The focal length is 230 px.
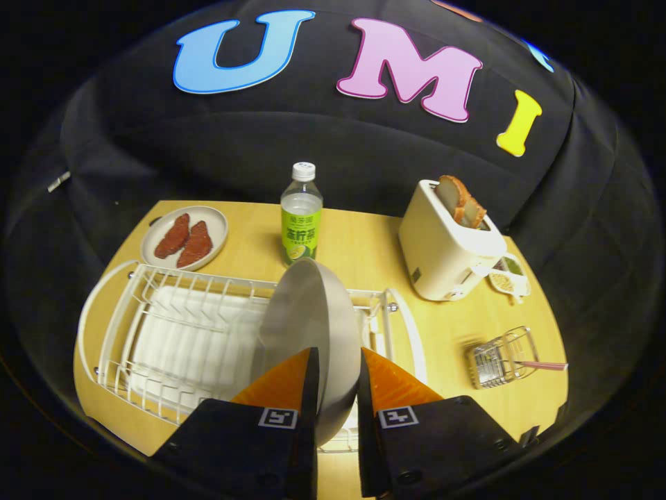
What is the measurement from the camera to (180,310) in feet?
0.971

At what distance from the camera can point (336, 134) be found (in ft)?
1.514

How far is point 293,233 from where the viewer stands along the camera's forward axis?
0.332m

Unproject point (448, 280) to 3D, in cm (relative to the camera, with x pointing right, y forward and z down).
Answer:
(19.1, 34.0, 5.6)

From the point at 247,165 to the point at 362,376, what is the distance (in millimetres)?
556

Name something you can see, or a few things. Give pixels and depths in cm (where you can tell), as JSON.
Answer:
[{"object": "clear bottle", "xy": [301, 216]}, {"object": "cream toaster", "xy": [449, 247], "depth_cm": 30.4}, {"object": "wooden desk", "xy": [373, 257], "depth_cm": 45.4}, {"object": "spoon", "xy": [540, 366]}, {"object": "small wire basket", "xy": [501, 357]}, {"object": "plate", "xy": [311, 326]}]

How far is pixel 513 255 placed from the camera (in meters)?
0.497

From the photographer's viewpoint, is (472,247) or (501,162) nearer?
(472,247)

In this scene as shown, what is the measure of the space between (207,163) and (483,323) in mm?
754

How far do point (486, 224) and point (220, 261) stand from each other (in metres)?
0.490

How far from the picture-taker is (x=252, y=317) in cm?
30.9

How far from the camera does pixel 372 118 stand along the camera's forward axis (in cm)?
43.4

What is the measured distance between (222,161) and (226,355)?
1.607 ft

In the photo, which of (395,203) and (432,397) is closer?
(432,397)

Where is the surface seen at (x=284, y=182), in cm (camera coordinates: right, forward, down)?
(-12.4, 55.2, -19.7)

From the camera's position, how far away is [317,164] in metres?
0.521

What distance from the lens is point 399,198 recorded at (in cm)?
62.4

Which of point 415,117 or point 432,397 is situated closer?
point 432,397
